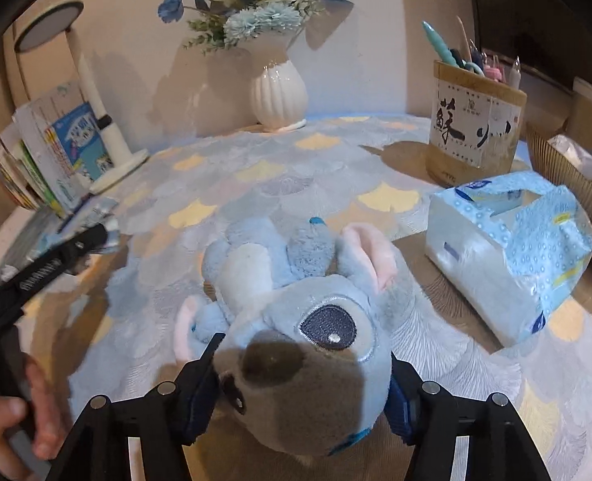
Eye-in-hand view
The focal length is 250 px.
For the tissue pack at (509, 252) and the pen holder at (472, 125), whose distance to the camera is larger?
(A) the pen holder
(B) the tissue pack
(A) the pen holder
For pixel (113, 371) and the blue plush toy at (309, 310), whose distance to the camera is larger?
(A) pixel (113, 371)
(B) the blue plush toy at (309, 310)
(A) pixel (113, 371)
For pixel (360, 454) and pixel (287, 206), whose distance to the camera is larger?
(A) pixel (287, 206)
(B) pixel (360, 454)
(A) pixel (287, 206)
